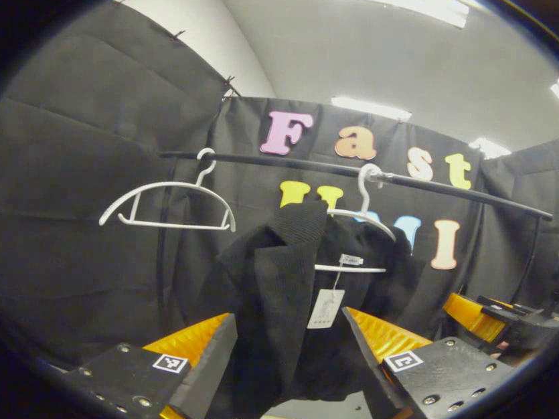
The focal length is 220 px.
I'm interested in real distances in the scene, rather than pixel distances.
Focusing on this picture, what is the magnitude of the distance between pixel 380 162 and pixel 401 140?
0.21 metres

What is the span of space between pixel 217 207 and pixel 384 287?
37.58 inches

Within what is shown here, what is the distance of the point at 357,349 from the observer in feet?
0.29

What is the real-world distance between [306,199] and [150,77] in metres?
1.09

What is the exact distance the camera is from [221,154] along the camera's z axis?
425 mm

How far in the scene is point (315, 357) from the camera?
33.5 cm

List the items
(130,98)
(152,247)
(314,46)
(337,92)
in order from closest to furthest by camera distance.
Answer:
(130,98) < (152,247) < (314,46) < (337,92)

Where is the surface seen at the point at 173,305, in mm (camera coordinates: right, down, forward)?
(-650, 668, 1072)

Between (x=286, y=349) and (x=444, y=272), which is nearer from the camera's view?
(x=286, y=349)

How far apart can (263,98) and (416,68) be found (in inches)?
82.20

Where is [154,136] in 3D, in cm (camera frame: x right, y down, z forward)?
(-59.7, -38.8, 83.7)

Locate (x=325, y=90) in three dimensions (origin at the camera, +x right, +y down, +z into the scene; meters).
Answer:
(0.683, -2.034, 2.691)

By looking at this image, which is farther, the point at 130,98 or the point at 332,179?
the point at 332,179

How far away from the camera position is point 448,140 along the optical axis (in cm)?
88.5

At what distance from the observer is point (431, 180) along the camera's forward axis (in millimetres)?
892

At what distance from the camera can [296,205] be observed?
26.9 cm

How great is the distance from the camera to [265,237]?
241 mm

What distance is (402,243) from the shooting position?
348mm

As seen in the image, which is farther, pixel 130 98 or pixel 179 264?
pixel 179 264

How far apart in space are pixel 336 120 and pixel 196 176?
0.96 meters

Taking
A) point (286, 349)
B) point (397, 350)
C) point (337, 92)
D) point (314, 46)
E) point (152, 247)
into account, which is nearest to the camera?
point (397, 350)

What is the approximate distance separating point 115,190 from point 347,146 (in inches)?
48.54

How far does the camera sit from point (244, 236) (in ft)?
0.81
